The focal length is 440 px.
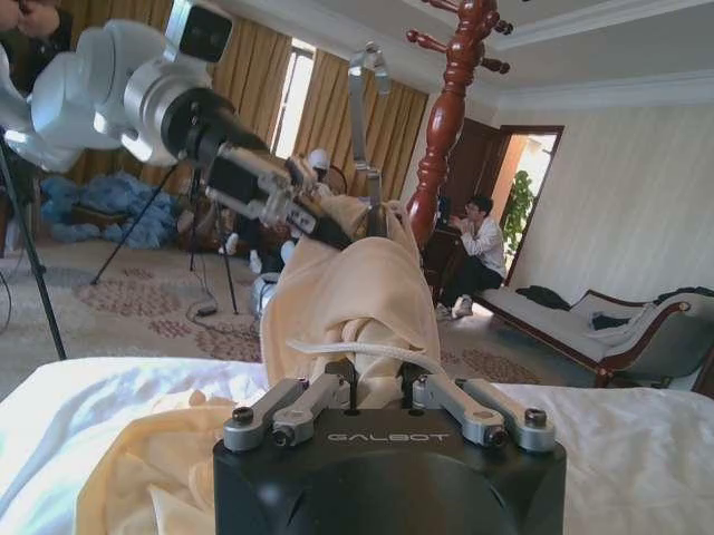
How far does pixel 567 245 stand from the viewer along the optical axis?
4.20 m

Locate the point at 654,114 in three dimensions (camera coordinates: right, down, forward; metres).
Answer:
(2.556, -1.328, 3.654)

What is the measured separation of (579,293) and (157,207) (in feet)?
12.33

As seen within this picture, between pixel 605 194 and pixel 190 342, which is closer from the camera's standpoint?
pixel 190 342

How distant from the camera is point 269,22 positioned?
437.5cm

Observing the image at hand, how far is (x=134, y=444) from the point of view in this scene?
513mm

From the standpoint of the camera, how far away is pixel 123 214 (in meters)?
3.42

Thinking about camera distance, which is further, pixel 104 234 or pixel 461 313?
pixel 461 313

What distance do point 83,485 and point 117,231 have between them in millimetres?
3326

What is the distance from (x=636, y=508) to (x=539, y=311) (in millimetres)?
3141

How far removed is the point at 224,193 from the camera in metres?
0.31

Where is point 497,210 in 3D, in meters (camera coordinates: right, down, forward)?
(1.801, -0.757, 5.413)

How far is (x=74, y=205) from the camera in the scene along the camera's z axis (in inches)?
129.47

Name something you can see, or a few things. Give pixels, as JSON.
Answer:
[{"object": "shirt", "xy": [345, 289]}]

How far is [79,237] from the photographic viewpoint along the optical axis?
3.17 metres

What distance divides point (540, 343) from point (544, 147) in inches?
84.78

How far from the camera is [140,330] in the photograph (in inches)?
83.35

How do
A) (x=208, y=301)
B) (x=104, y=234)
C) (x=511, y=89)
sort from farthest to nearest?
(x=511, y=89) > (x=104, y=234) > (x=208, y=301)
